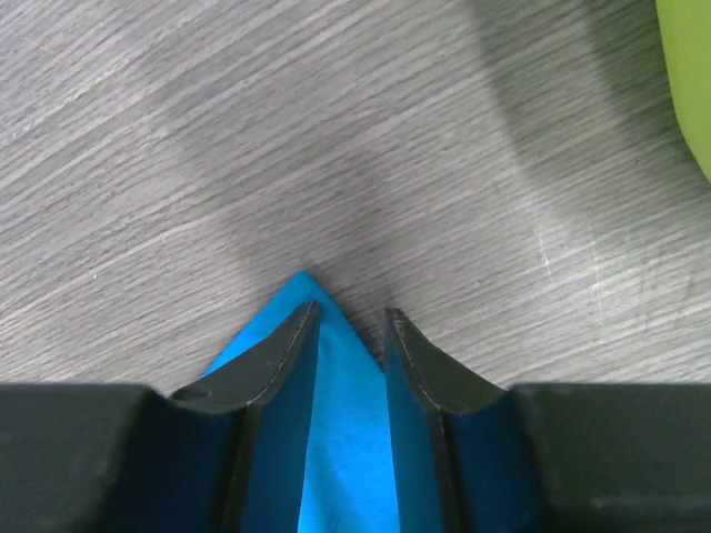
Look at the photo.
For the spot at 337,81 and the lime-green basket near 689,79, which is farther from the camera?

That would be the spot at 337,81.

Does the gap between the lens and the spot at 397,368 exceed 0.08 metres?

Yes

